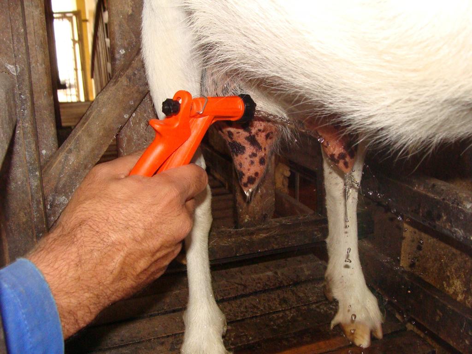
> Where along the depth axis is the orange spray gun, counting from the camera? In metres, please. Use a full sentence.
From where the picture was taken, the orange spray gun is about 0.593 meters away.
